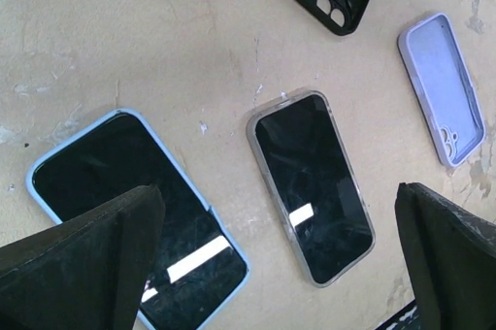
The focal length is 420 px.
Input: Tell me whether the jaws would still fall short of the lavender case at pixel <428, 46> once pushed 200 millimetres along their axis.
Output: Yep.
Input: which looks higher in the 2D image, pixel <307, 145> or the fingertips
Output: Pixel <307, 145>.
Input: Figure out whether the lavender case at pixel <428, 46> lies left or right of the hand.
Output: Right.
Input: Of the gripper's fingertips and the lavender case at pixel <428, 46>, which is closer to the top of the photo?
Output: The lavender case at pixel <428, 46>.
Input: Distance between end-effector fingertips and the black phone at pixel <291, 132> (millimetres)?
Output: Approx. 178 millimetres.
